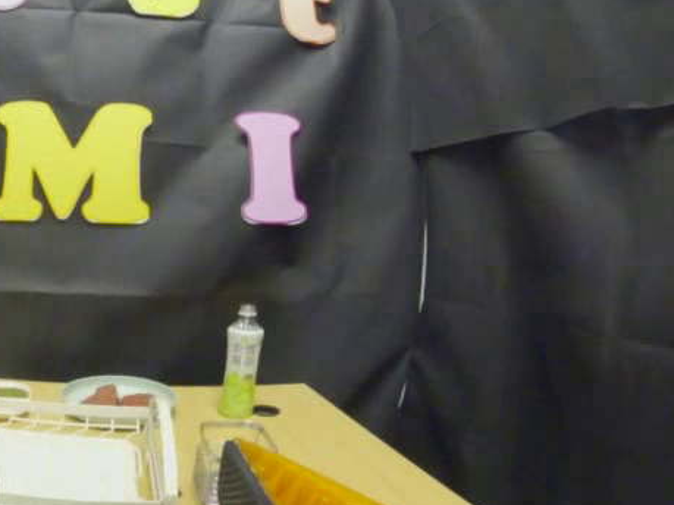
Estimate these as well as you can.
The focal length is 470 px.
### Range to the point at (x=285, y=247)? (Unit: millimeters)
1120mm

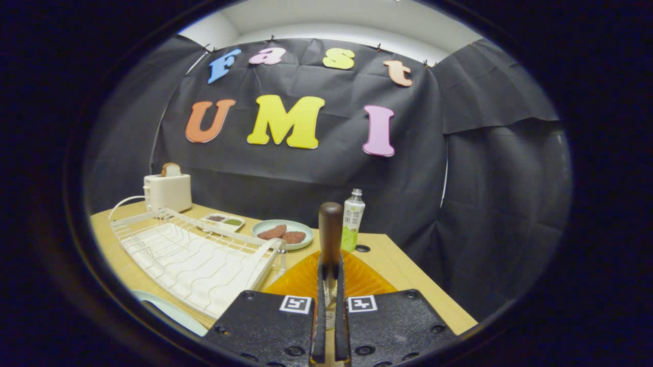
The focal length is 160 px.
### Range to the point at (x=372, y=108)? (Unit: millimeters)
737mm

